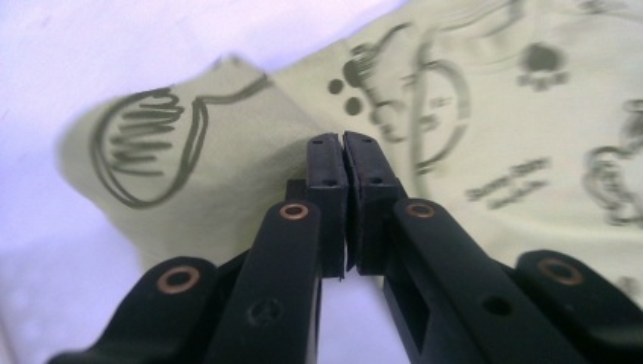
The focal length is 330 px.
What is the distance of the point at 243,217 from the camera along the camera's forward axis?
156mm

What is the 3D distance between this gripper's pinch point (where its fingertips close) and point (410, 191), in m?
0.067

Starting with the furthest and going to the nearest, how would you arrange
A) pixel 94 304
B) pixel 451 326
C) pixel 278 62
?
pixel 278 62 > pixel 94 304 > pixel 451 326

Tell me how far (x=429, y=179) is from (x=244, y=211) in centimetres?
9.2

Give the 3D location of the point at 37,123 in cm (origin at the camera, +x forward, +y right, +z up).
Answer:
(15.8, -13.8, 2.8)

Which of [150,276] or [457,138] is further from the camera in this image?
[457,138]

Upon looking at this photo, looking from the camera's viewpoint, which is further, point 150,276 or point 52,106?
point 52,106

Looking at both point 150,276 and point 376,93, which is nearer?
point 150,276

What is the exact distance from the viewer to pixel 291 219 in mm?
79

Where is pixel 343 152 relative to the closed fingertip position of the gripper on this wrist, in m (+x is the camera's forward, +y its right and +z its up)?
(0.022, 0.004, 0.007)

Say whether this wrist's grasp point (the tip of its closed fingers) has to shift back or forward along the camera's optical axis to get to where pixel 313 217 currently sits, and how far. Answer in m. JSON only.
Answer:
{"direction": "back", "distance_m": 0.028}

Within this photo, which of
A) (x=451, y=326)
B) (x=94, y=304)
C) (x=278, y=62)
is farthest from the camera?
(x=278, y=62)

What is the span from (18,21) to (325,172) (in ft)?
0.611

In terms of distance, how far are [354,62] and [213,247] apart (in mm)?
120

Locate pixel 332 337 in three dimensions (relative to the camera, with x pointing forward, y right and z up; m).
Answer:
(0.152, 0.005, -0.072)

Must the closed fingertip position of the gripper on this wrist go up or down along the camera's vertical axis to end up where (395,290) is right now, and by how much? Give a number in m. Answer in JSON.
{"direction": "down", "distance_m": 0.033}

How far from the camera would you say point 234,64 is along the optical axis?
171 millimetres

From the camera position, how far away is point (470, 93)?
173 mm

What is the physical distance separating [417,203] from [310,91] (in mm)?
106

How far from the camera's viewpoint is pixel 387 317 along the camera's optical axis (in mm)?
156

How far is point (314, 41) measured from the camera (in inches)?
7.13

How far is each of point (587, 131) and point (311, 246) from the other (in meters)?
0.190

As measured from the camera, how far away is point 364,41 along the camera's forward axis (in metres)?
0.183

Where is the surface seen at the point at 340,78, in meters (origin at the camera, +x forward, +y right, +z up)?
(0.175, 0.010, 0.056)

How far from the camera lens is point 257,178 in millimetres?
156

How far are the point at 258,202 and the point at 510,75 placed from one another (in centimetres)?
15.2

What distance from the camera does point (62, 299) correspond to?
0.144m
